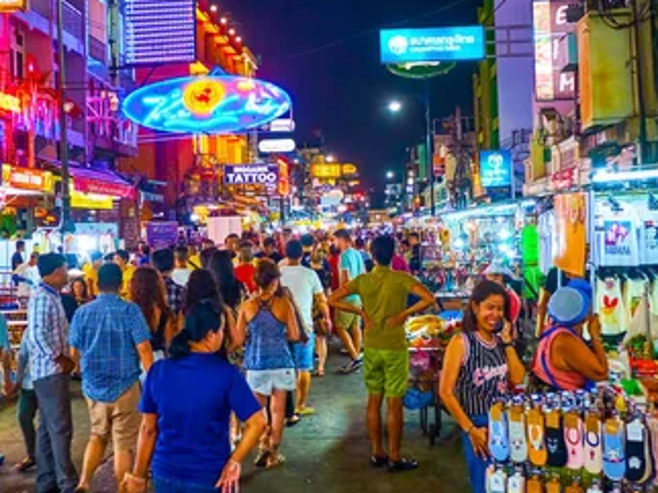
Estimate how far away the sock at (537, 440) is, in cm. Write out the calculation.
Edges: (534, 407), (537, 466)
Actual size ≈ 30.4 cm
Apparent size = √((537 − 534)² + (466 − 407)²) = 59 px
Focal length ≈ 780 px
Distance from the camera = focal length × actual size ÷ apparent size = 780 × 30.4 ÷ 59 = 401.9 cm
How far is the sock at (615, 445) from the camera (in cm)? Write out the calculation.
Edges: (613, 417), (613, 481)
Actual size ≈ 31.5 cm
Apparent size = 481 − 417 = 64 px
Distance from the camera = focal length × actual size ÷ apparent size = 780 × 31.5 ÷ 64 = 383.9 cm
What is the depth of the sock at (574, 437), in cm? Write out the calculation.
Edges: (572, 411), (574, 469)
Actual size ≈ 29.4 cm
Apparent size = √((574 − 572)² + (469 − 411)²) = 58 px
Distance from the camera = focal length × actual size ÷ apparent size = 780 × 29.4 ÷ 58 = 395.4 cm
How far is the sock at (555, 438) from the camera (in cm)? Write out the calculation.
Edges: (553, 409), (557, 466)
Actual size ≈ 29.5 cm
Apparent size = √((557 − 553)² + (466 − 409)²) = 57 px
Distance from the camera = focal length × actual size ÷ apparent size = 780 × 29.5 ÷ 57 = 403.7 cm
